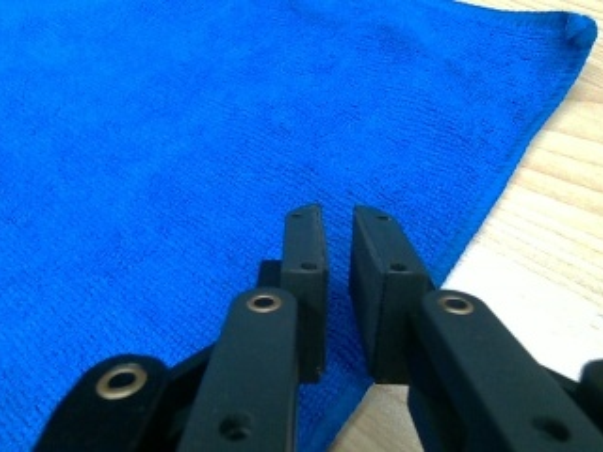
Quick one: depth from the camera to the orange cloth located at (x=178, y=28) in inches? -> I don't see any orange cloth in this image.
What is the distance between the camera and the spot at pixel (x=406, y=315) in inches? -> 3 inches
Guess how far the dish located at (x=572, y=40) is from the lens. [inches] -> This photo doesn't show any dish.
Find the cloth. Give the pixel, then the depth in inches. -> (x=187, y=142), 7 inches
